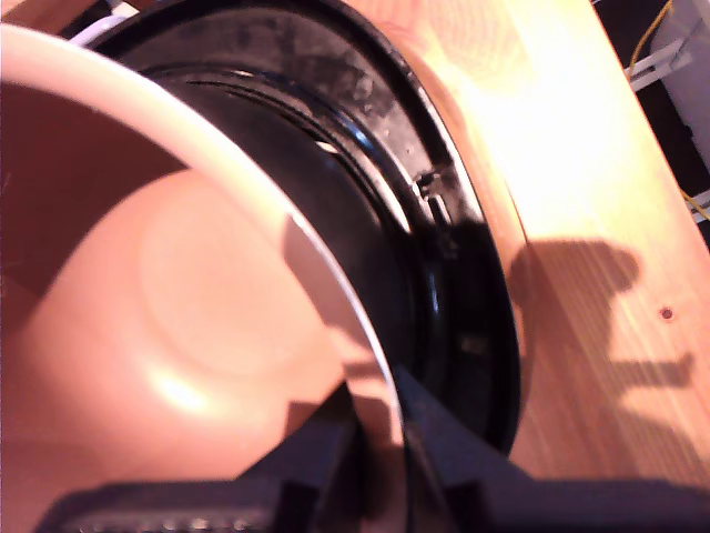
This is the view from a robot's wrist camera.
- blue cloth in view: no
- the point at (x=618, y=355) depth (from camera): 0.310 m
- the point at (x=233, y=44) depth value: 0.180 m
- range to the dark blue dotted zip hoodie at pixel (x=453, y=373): no dark blue dotted zip hoodie in this image
